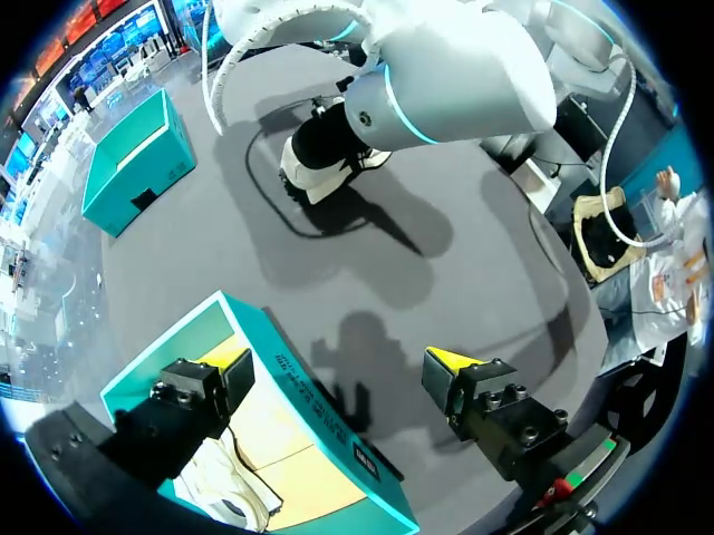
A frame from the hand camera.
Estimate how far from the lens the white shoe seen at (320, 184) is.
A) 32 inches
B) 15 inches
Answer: B
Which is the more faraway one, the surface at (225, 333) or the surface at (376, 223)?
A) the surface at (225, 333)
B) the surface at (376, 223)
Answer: B
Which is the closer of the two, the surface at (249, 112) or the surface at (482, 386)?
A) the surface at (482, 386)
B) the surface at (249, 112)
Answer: A
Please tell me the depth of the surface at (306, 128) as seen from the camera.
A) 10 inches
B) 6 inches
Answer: A
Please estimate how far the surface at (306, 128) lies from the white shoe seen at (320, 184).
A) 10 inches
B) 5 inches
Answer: B
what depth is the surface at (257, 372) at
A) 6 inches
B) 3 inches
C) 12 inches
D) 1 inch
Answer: C
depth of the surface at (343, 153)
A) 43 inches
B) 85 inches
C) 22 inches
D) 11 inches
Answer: D
